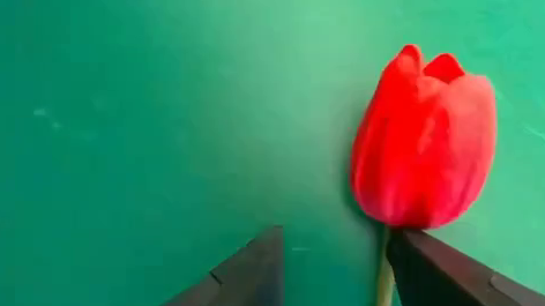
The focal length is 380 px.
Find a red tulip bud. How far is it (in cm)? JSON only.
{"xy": [424, 142], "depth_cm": 8.9}
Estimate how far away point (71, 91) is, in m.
0.117
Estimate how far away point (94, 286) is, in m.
0.111
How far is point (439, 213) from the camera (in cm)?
9.6
